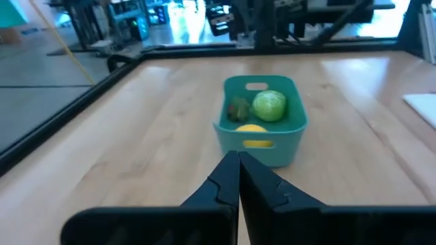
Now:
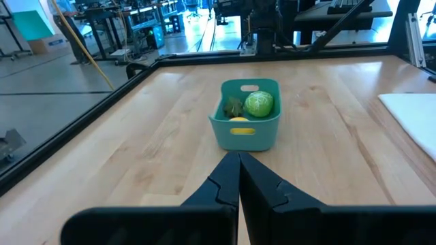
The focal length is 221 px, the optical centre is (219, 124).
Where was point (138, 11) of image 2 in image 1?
[121, 0]
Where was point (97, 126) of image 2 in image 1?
[70, 131]
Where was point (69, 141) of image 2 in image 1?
[33, 151]
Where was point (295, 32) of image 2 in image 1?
[290, 24]
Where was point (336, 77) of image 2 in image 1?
[348, 74]
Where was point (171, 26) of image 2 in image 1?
[156, 17]
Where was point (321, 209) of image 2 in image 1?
on the gripper
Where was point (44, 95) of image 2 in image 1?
[17, 89]
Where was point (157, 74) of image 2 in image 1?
[143, 68]
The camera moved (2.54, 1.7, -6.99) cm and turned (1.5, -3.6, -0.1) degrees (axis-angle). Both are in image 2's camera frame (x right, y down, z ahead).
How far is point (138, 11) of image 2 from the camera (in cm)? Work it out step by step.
Same point in image 1: (121, 0)
Lens distortion: small
Without the rotation = (121, 0) rotated by (-1.5, 3.6, 0.1) degrees = (139, 10)
Shift in x = 139 - 138 = 1 px, too small to triangulate
Depth by eye ~ 414.2 cm
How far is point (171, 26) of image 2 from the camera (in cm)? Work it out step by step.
Same point in image 1: (156, 17)
Lens distortion: small
Without the rotation = (156, 17) rotated by (-1.5, 3.6, 0.1) degrees = (172, 26)
Shift in x = 172 - 171 = 1 px, too small to triangulate
Depth by eye ~ 488.9 cm
